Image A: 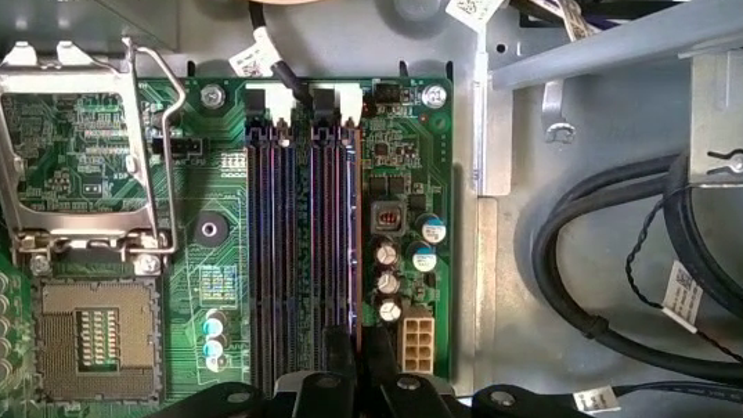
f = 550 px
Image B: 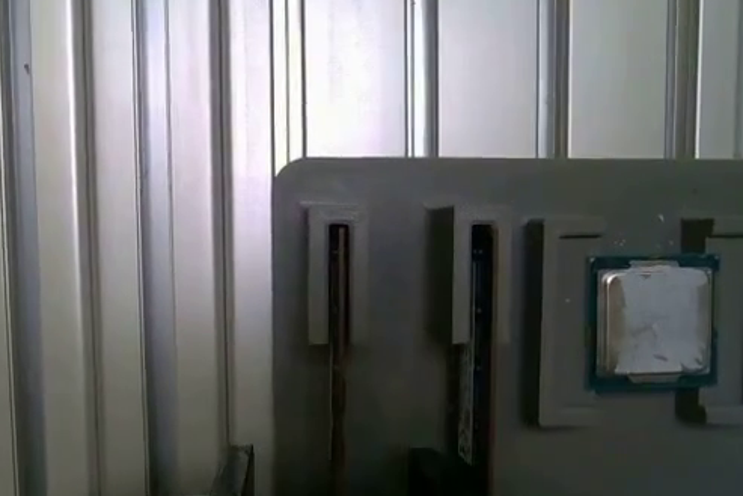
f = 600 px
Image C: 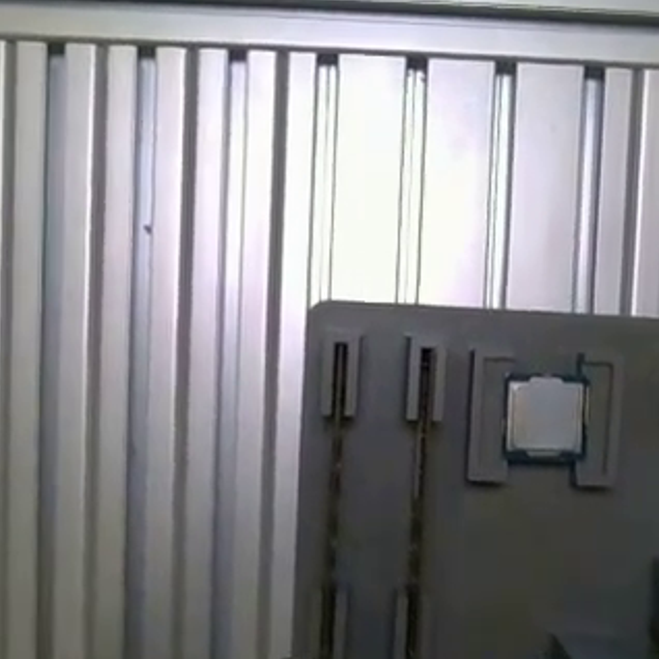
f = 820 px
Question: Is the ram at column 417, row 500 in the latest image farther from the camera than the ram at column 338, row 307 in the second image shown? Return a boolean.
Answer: true

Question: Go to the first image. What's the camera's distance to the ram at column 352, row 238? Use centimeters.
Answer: 16.9

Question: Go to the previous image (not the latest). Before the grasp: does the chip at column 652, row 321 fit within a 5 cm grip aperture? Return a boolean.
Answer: true

